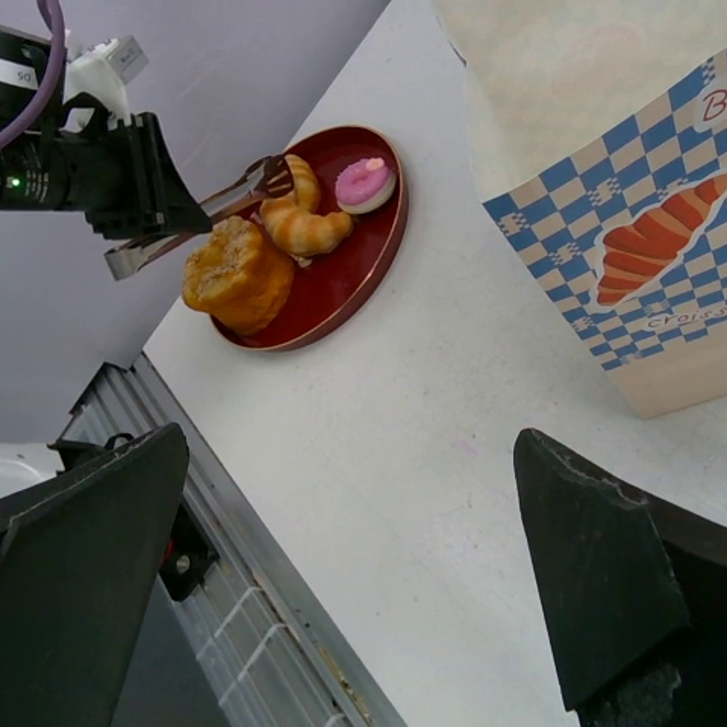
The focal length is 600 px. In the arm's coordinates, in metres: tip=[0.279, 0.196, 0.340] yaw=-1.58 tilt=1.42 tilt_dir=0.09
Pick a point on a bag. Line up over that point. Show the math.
Bag: at (692, 241)
Where the gripper would land: (637, 597)
Gap right in the image ≈ 0.088 m
Gap up in the image ≈ 0.117 m
Image right, in the arm's axes = (cos(yaw), sin(yaw)) = (cos(-1.58), sin(-1.58)) = (-0.009, -1.000)
Image up, in the arm's axes = (-sin(yaw), cos(yaw)) = (1.000, -0.009)
Move = gap right × image right + gap up × image up = 0.088 × (-0.009, -1.000) + 0.117 × (1.000, -0.009) = (0.116, -0.089) m
New position = tip + move = (0.279, 0.196) + (0.116, -0.089) = (0.395, 0.107) m
Distance to move = √(0.116² + (-0.089)²) = 0.146 m
Lined up before moving (within 0.02 m)? 0.146 ≥ 0.02, so no
